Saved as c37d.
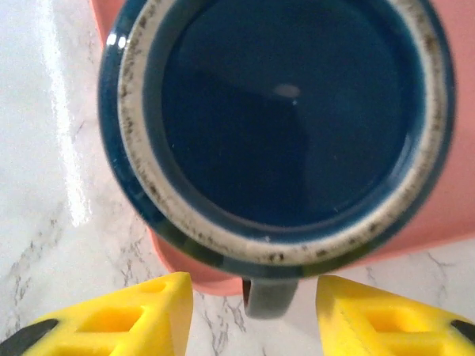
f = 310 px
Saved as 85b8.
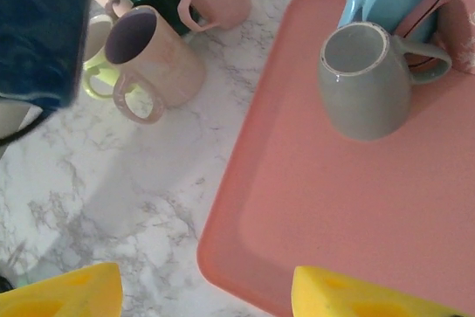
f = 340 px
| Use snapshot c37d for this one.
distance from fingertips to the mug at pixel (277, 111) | 2.2 in |
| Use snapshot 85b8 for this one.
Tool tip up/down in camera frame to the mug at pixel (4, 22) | up |
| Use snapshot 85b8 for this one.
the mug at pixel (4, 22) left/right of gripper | left |
